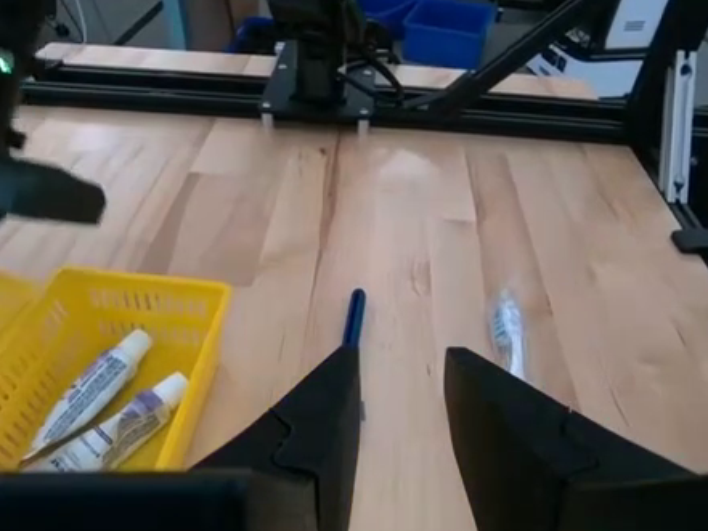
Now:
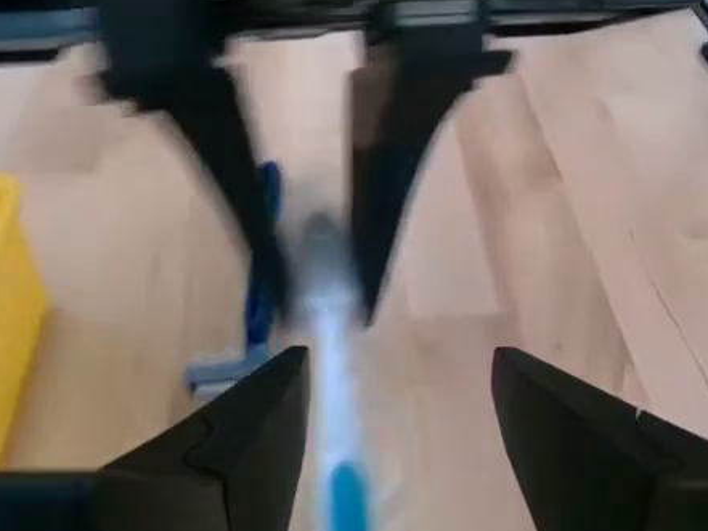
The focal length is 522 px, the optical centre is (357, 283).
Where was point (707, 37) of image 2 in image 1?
[677, 227]
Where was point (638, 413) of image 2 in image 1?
on the gripper
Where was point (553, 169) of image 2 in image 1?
[548, 309]
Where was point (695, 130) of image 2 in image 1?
[659, 291]
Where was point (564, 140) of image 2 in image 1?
[558, 290]
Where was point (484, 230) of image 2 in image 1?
[494, 344]
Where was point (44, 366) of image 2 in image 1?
[215, 393]
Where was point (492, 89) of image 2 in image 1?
[508, 249]
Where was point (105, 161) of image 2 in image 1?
[257, 279]
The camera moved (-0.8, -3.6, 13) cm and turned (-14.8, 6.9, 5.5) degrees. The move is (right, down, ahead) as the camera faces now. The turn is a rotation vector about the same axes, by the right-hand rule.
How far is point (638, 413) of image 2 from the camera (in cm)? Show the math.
Match in image 1: it moves with the camera, so can't triangulate
Depth ≈ 7.4 cm
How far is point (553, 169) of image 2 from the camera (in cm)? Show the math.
Match in image 1: (548, 309)
Lens distortion: small
Corrected for the turn = (548, 309) rotated by (14.8, -6.9, -5.5) degrees = (478, 159)
Parallax in x = 478 - 553 = -75 px
Pixels from centre = 478 - 357 = 121 px
Depth = (focal length * move right - pixels from centre * move ahead) / parallax = (522 * (-0.8) - 121 * 13) / (-75) = (-417.6 - 1573) / (-75) = -1990.6 / (-75) = 26.5 cm
